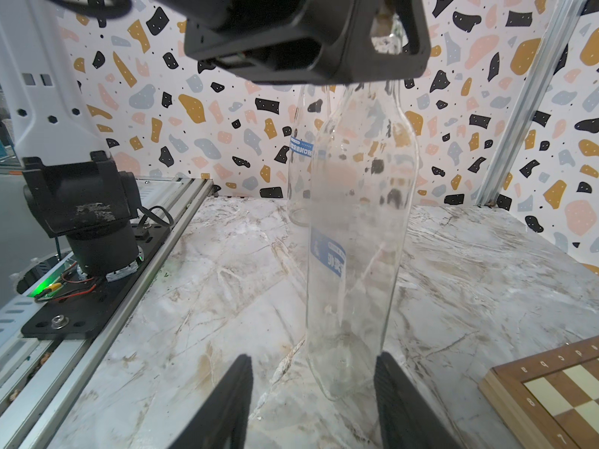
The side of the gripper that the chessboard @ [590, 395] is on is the right.
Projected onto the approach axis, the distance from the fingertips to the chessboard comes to 0.075 metres.
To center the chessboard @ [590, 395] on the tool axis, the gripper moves 0.244 metres right and 0.139 metres down.
